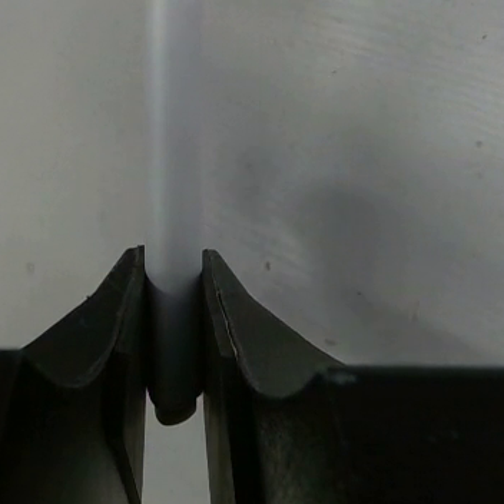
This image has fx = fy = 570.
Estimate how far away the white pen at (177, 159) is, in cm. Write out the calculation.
Actual span ~ 1.1 cm
Opposite edges: (149, 159), (199, 159)
Span in pixels = 199 - 149 = 50 px
Depth = focal length * actual span / span in pixels = 570 * 1.1 / 50 = 12.5 cm
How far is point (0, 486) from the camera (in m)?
0.03
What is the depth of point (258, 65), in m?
0.20
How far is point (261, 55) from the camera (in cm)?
20.0
